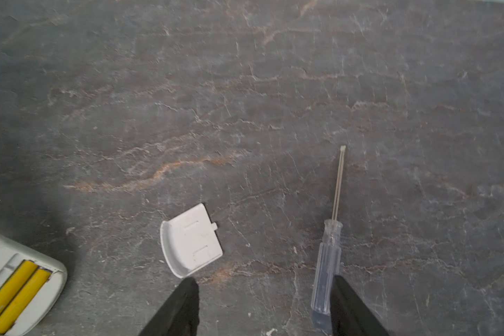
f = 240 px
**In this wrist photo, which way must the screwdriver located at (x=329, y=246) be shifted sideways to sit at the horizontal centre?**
left

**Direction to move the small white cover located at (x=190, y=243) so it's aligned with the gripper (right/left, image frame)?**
right

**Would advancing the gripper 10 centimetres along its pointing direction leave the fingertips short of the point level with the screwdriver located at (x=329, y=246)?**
No

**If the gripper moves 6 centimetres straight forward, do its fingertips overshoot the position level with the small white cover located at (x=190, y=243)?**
No

